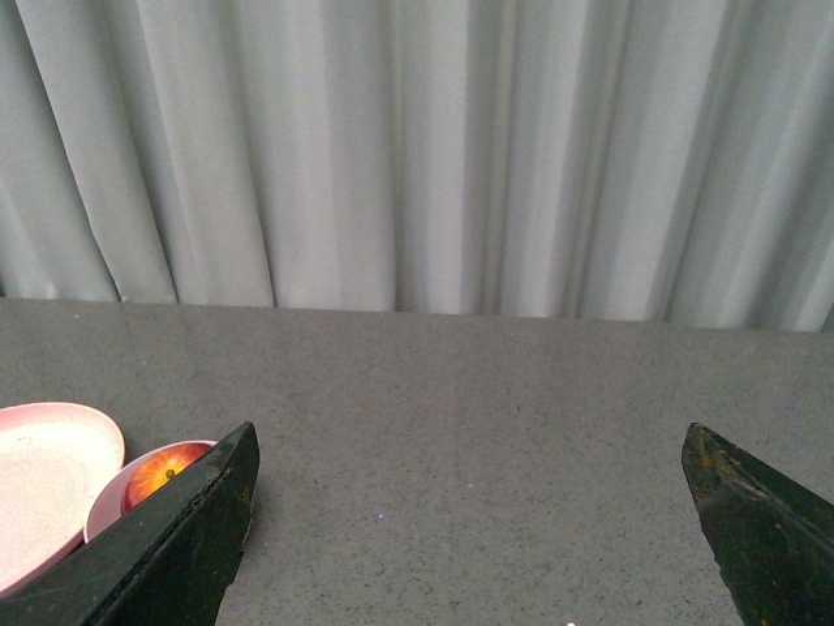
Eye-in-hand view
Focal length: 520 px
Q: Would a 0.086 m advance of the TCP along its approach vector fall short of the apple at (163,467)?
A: Yep
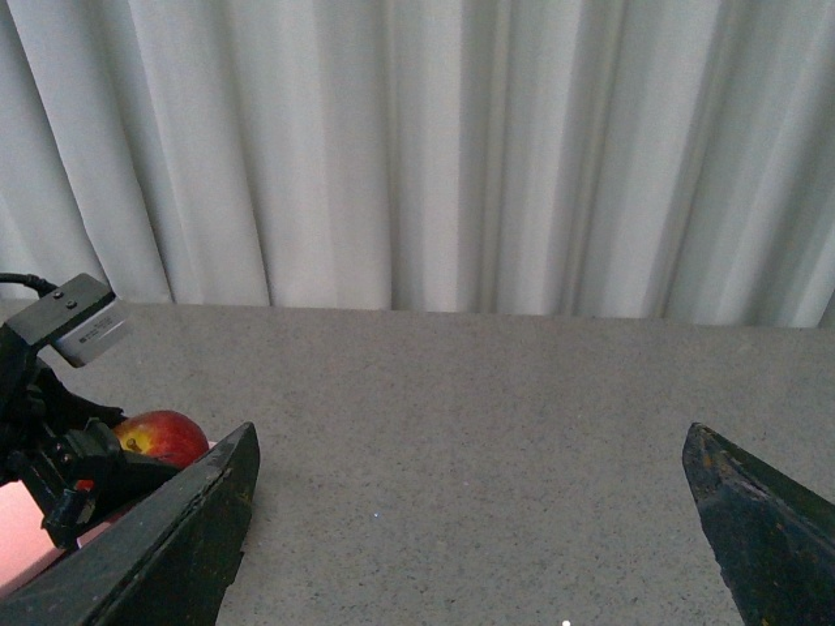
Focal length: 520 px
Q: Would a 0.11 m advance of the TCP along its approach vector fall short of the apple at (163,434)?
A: Yep
